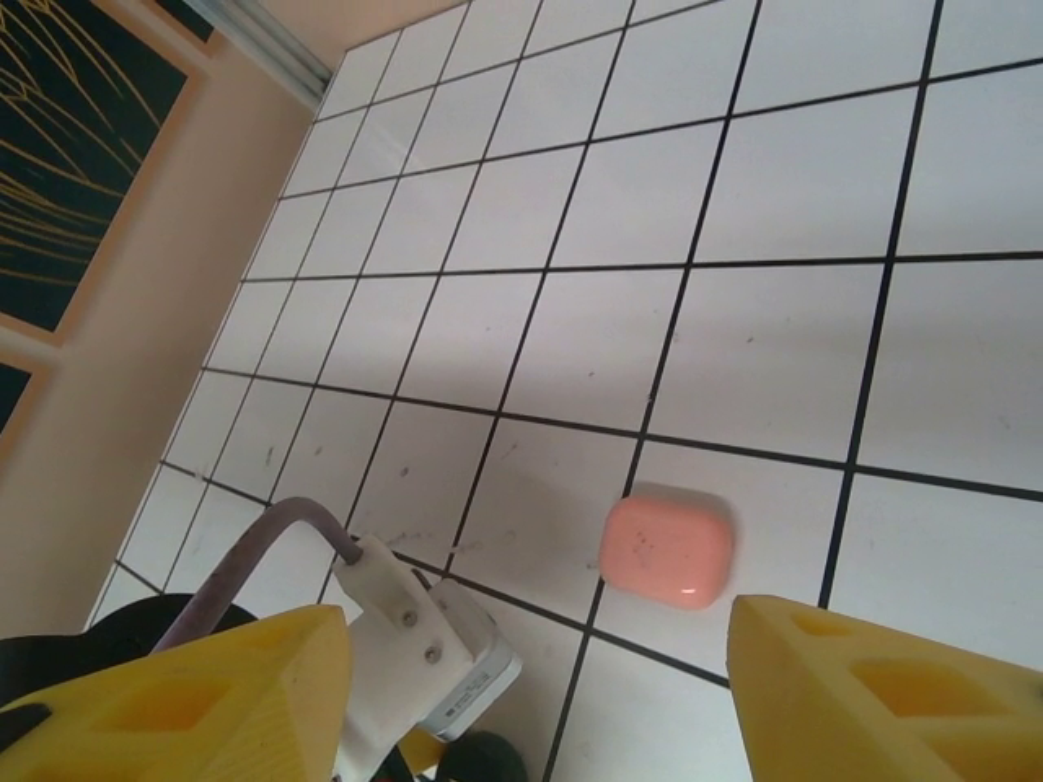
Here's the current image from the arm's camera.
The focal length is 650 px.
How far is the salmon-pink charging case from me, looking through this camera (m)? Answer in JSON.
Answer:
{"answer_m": 0.283}
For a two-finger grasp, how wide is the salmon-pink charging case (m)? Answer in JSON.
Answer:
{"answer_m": 0.058}
